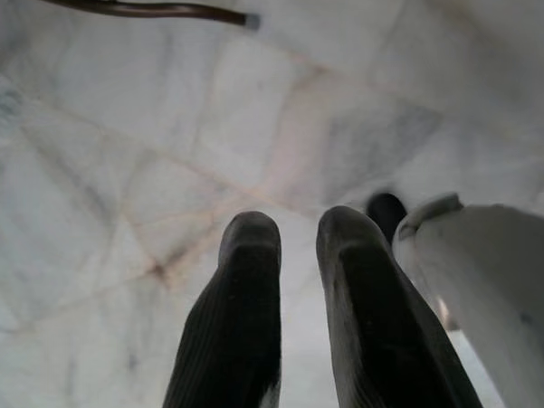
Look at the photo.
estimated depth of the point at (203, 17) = 62.2 centimeters.
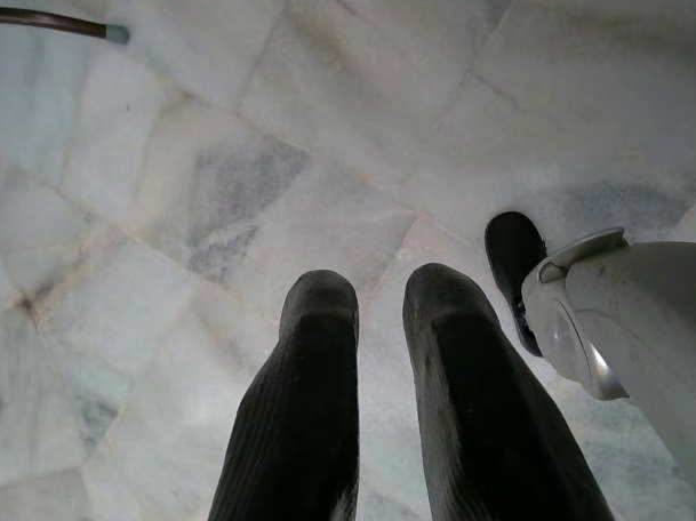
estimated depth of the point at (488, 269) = 64.7 centimeters.
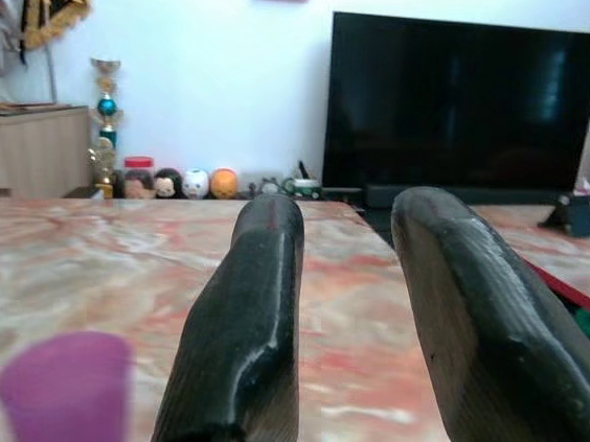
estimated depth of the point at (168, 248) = 67.7 centimeters.
